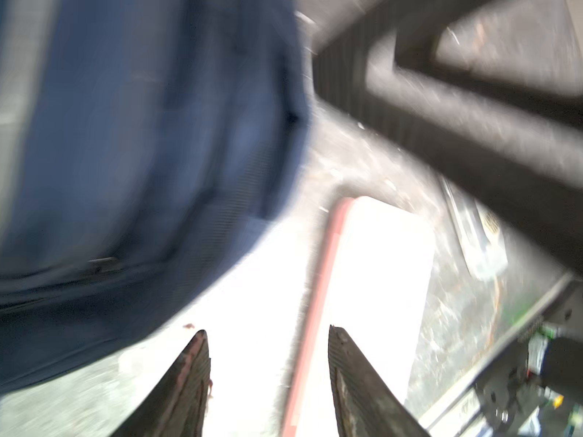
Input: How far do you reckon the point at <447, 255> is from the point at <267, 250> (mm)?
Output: It's about 195 millimetres.
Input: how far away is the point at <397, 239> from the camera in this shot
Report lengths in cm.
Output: It's about 24.2 centimetres away.
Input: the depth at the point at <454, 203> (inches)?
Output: The camera is 10.3 inches from the point at <454, 203>.
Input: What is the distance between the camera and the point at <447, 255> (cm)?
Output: Roughly 27.1 centimetres.
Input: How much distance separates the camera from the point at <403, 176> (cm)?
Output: The depth is 24.9 centimetres.
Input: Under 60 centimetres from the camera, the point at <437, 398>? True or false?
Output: True
